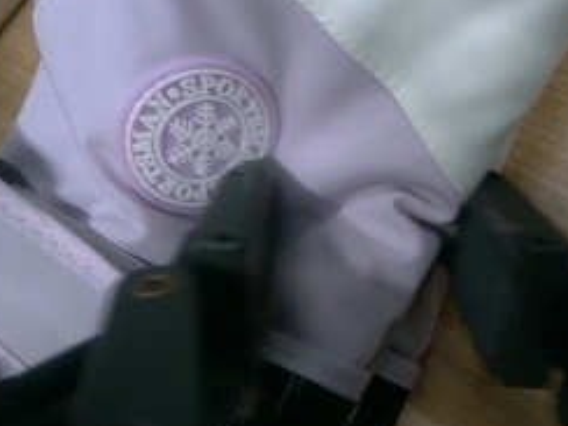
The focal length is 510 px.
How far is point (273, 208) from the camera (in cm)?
9.1
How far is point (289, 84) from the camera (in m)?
0.089
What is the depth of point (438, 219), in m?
0.090
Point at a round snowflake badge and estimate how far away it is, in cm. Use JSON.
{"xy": [201, 136], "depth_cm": 9.1}
